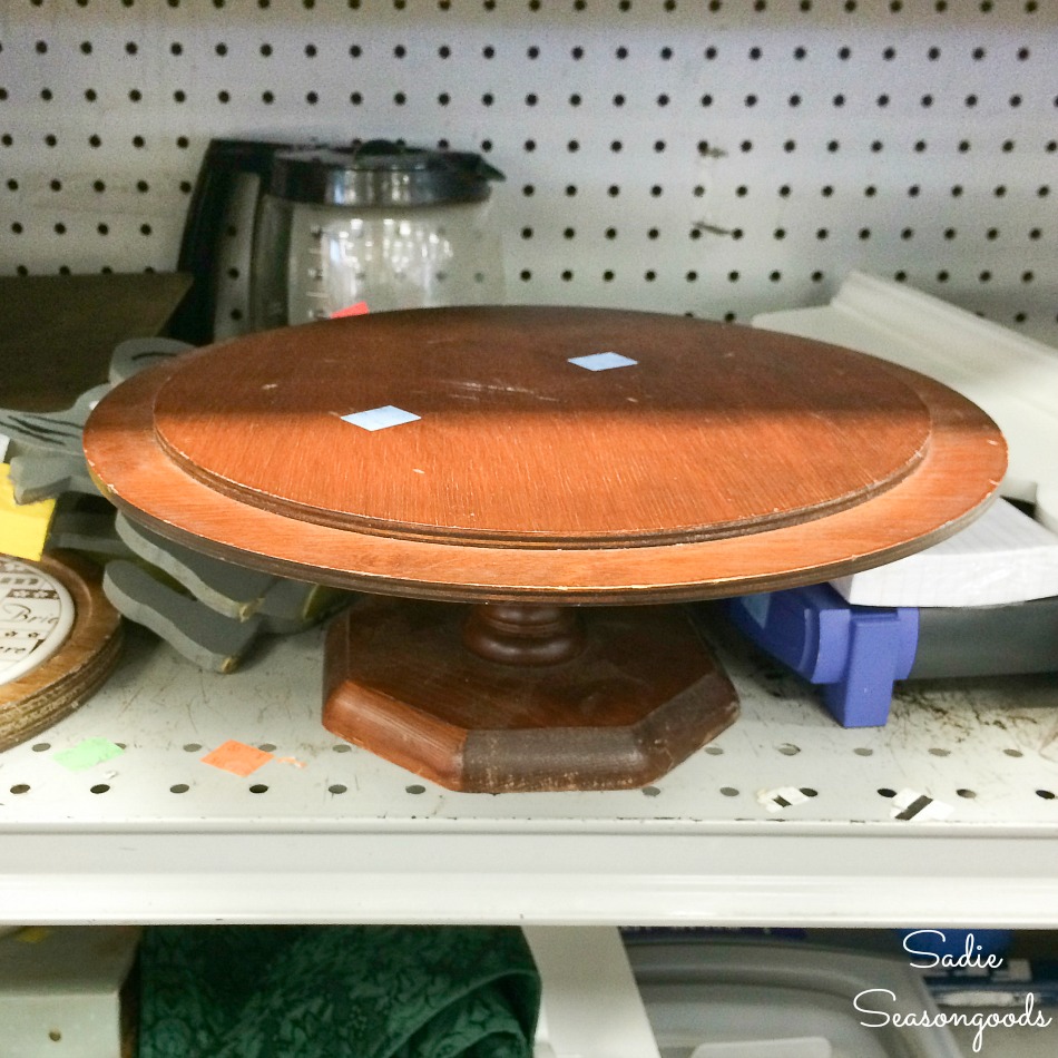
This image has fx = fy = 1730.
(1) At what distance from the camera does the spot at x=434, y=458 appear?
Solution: I'd estimate 72.5 cm.
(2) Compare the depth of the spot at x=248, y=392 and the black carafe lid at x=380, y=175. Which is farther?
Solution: It's the black carafe lid at x=380, y=175.
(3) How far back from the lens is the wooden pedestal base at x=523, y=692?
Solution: Estimated at 81.5 cm.
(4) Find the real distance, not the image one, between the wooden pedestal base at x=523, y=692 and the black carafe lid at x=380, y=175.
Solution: Just about 31.4 cm.
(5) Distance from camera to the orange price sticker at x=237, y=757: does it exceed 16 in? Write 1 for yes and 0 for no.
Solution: 1
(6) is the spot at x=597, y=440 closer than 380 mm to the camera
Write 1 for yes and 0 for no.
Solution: 0
